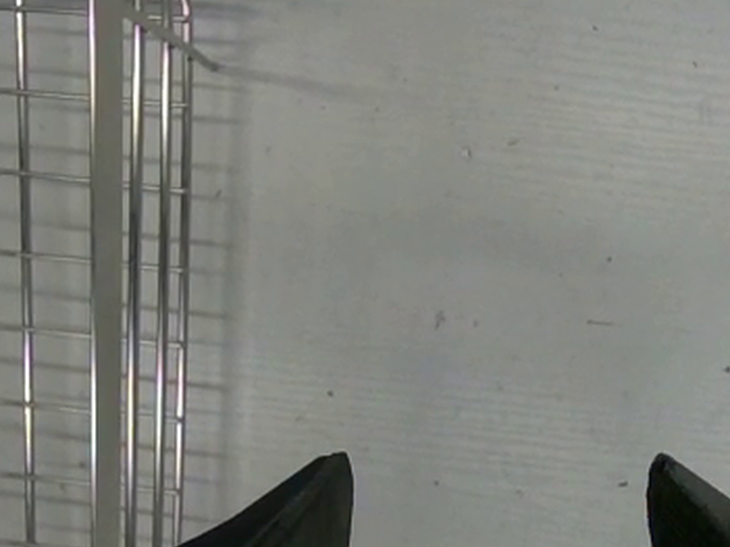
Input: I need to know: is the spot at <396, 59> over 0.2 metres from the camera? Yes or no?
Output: yes
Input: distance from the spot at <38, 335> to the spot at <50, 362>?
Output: 0.012 metres
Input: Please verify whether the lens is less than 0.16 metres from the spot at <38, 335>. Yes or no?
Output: no
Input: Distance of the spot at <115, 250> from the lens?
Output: 0.234 metres
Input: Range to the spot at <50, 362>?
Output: 0.366 metres
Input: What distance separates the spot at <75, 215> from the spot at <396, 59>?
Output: 0.145 metres
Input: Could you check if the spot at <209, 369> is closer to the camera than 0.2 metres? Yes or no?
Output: no
